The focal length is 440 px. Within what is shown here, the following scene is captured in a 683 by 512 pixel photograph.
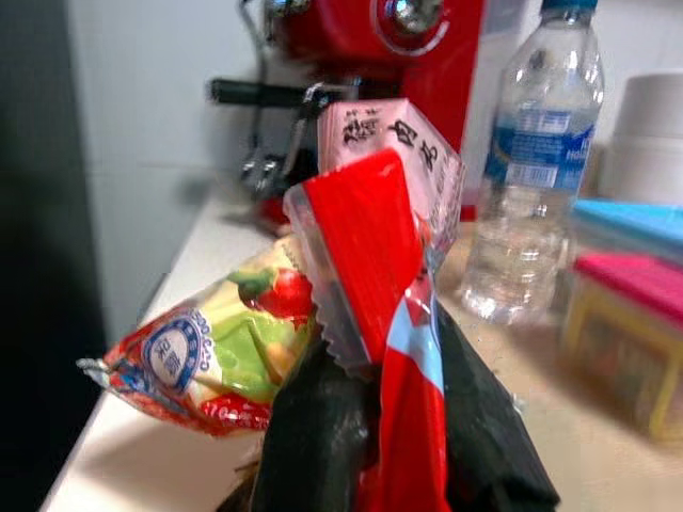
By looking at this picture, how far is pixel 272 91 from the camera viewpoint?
18.50 inches

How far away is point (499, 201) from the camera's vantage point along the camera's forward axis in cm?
27.8

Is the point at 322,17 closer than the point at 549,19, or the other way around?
the point at 549,19

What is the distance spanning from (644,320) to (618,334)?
0.018 meters

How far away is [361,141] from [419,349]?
0.056 m

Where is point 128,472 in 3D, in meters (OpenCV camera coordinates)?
(-0.075, 0.075, 0.151)

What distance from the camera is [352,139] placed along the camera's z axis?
9.9 centimetres

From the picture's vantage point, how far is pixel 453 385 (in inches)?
2.43

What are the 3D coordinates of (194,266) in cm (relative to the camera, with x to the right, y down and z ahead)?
(-12.3, 0.8, 35.5)

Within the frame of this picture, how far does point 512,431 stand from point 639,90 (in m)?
0.619

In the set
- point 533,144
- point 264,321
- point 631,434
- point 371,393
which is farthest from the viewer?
point 533,144

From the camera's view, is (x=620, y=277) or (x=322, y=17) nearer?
(x=620, y=277)

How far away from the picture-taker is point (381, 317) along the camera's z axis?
6.3cm

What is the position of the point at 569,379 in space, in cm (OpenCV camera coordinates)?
(12.2, 6.7, 23.5)

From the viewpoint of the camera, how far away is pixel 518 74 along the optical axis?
261 millimetres

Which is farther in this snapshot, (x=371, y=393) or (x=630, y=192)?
(x=630, y=192)

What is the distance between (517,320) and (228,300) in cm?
24.5

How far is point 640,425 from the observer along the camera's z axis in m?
0.203

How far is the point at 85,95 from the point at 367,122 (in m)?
0.593

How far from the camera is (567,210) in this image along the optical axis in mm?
272

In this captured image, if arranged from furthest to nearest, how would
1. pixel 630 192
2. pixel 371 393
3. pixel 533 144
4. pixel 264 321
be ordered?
pixel 630 192, pixel 533 144, pixel 264 321, pixel 371 393

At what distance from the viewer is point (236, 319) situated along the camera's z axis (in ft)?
0.309

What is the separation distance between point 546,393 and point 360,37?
32.1 centimetres
